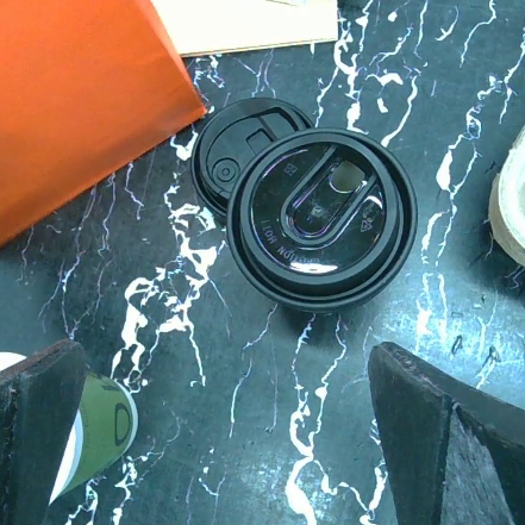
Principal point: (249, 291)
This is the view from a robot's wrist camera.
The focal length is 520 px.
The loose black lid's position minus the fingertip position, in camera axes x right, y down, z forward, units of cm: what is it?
(0.8, -11.8, 18.4)

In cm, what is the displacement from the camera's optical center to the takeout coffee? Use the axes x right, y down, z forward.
(3.3, -3.2, 23.4)

